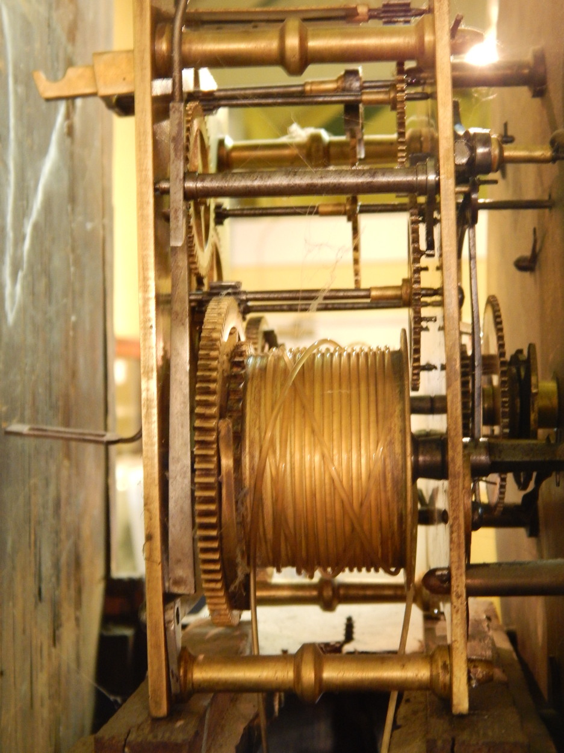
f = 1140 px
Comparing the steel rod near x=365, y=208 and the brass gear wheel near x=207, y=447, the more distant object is the steel rod.
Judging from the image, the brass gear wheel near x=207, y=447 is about 0.065 metres long.
